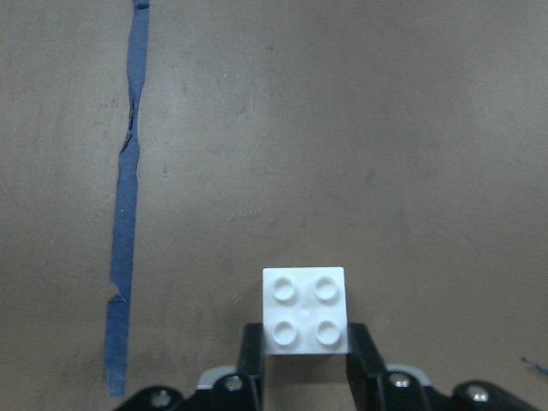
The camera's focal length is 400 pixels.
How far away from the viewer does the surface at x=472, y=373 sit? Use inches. Close to 6.5 inches.
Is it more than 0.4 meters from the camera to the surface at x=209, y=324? no
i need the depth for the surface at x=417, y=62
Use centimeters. It's roughly 20.5 centimeters from the lens.
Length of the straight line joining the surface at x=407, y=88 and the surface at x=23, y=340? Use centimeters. Around 21.3 centimeters, point to point.
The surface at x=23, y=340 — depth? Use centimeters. The surface at x=23, y=340 sits about 17.1 centimeters away.
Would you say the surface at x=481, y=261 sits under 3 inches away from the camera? no
